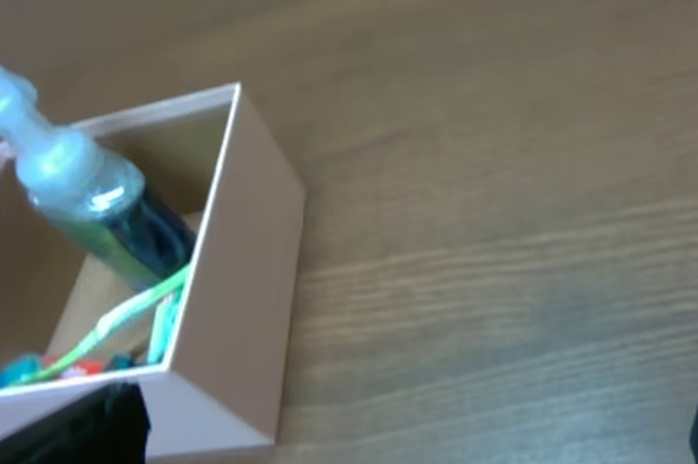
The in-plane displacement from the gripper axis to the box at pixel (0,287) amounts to 26.6 cm left and 13.0 cm down.
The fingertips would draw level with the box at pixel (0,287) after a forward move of 23.8 cm.
